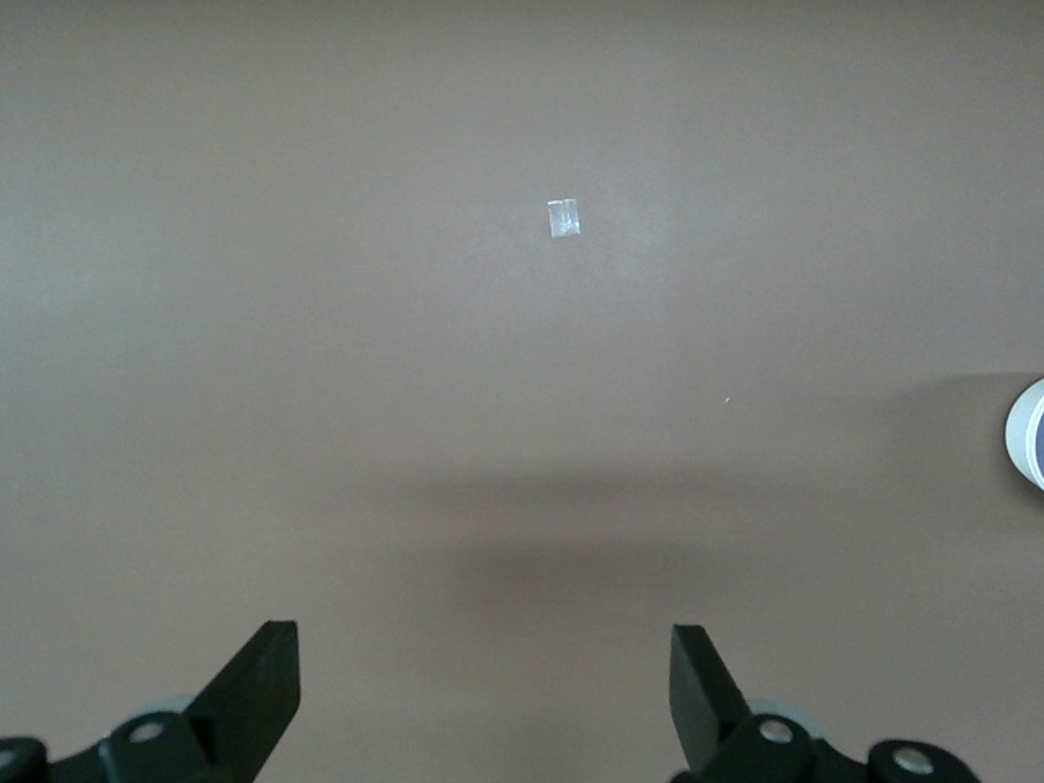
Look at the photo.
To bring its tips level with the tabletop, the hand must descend 40 centimetres.
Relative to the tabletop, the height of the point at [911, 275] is 0 centimetres.
